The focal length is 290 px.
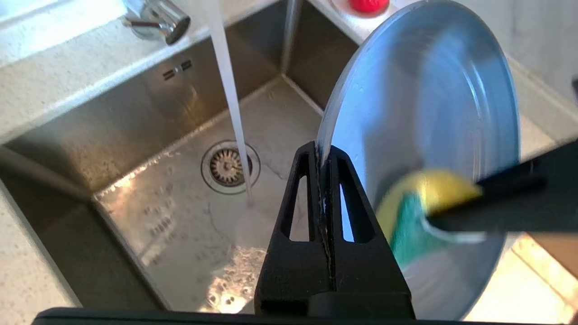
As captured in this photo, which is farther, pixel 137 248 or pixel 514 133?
pixel 137 248

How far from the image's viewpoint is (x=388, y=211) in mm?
183

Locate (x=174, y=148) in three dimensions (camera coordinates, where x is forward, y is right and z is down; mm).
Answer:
(588, -232, -33)

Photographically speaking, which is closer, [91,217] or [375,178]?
[375,178]

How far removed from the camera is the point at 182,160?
0.587 metres

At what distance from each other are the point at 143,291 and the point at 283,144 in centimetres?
37.0

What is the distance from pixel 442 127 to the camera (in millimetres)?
198

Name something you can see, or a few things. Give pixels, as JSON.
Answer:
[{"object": "running water", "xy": [232, 109]}]

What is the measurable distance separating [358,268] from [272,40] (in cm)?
54.5

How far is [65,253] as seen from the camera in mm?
331

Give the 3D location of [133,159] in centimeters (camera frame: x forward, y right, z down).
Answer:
(52.8, -28.1, -1.0)

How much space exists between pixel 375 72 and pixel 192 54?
0.376m

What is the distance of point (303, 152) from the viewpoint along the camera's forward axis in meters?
0.120

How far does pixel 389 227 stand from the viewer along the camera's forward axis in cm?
18.0

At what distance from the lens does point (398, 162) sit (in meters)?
0.185

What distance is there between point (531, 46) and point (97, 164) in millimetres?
687

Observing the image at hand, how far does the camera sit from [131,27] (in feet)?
1.379

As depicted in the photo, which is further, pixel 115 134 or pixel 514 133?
pixel 115 134
